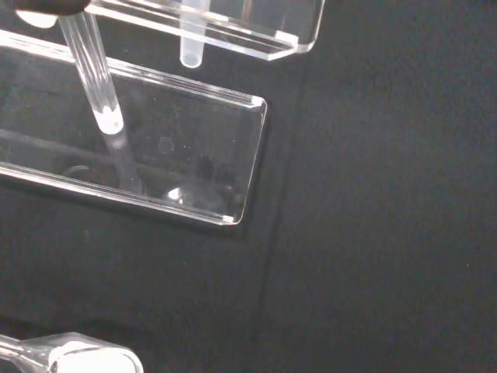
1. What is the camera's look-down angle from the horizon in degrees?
70
